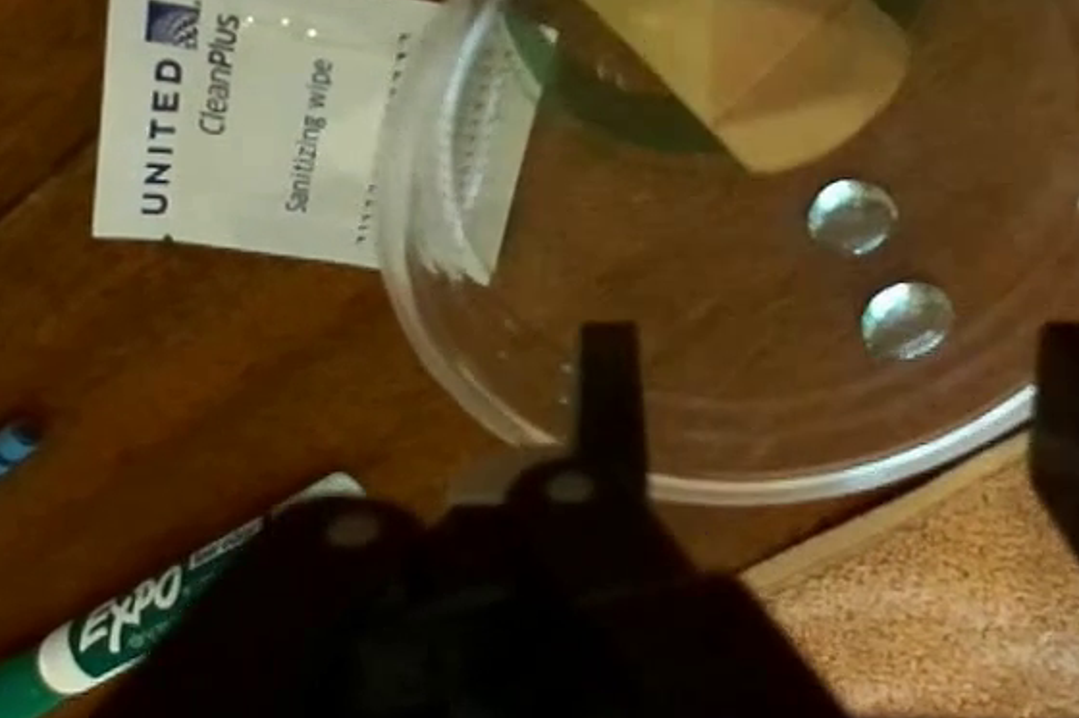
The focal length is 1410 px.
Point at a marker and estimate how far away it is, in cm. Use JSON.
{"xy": [89, 651], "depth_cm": 34.1}
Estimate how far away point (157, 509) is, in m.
0.335
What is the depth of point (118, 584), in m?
0.349
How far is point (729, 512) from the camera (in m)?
0.355
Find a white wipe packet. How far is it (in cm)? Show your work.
Position in the image: (251, 54)
Opposite edges: (102, 92), (380, 123)
Size in pixels = √((380 - 102)² + (123 - 92)²) = 280 px
Actual size ≈ 5.2 cm
Depth = focal length · actual size / size in pixels = 1410 · 5.2 / 280 = 26.2 cm
